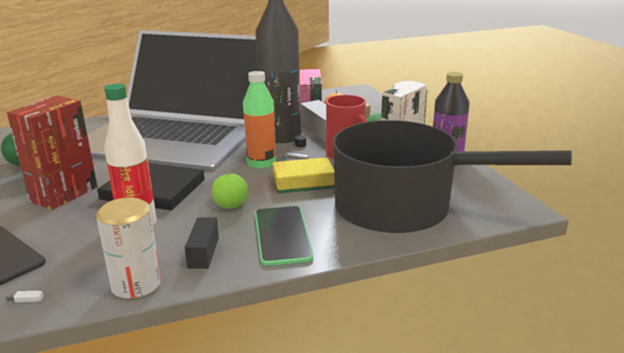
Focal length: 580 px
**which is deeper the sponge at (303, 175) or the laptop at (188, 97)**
laptop

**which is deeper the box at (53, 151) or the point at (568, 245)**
point at (568, 245)

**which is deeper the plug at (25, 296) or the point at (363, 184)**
point at (363, 184)

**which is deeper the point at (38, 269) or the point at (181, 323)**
point at (181, 323)

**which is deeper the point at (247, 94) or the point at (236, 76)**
point at (236, 76)

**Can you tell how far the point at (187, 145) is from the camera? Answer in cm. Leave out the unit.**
121.7

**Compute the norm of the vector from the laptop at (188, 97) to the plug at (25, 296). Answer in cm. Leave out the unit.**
69.8

